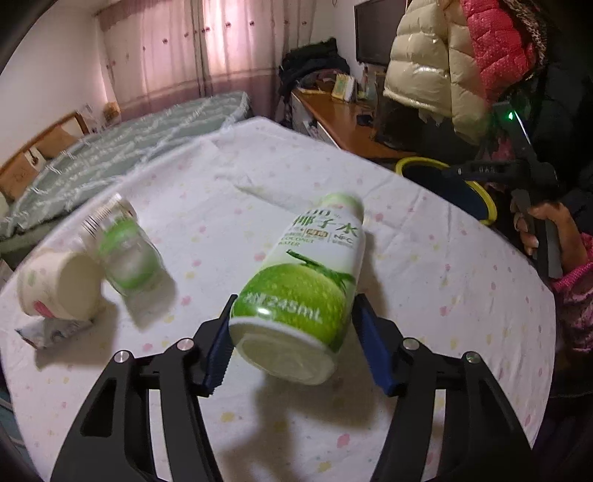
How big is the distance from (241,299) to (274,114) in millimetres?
2993

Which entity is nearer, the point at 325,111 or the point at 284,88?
the point at 325,111

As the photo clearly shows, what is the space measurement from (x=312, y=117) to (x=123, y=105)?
2808 millimetres

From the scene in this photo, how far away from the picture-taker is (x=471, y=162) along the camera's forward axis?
0.207m

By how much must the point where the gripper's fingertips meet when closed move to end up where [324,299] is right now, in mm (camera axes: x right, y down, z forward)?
(12, -13, -42)

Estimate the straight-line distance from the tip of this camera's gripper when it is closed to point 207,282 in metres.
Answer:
0.080

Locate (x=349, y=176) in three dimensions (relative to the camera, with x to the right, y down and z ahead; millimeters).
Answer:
(71, -89, 281)

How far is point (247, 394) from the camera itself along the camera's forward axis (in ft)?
0.376

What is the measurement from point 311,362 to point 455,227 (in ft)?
0.760

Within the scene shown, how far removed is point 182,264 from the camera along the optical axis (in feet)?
0.602

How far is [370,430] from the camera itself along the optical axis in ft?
0.314

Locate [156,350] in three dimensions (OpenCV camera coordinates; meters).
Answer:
(-0.099, 0.076, 0.129)

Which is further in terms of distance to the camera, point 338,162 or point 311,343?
point 338,162

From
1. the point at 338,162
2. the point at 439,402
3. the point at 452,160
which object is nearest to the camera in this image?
the point at 439,402

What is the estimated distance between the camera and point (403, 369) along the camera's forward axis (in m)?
0.064

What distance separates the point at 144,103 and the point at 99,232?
3.238 meters

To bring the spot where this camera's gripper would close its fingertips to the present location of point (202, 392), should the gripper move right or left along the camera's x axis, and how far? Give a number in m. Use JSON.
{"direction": "left", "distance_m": 0.030}

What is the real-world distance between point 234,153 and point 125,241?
224mm

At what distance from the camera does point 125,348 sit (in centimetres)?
12.6

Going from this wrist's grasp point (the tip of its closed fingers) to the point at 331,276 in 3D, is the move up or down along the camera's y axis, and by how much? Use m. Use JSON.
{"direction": "up", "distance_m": 0.021}

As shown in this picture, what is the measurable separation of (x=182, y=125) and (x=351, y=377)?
148.1 centimetres

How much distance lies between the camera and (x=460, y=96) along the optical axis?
32.7cm

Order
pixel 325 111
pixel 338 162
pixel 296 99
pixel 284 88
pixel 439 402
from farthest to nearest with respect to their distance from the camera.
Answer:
pixel 284 88, pixel 296 99, pixel 325 111, pixel 338 162, pixel 439 402

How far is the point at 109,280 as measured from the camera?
0.452ft

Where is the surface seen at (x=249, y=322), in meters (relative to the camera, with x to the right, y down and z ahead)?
(-0.017, 0.030, 0.083)

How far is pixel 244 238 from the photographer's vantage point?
0.204 meters

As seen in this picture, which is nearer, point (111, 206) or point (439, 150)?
point (111, 206)
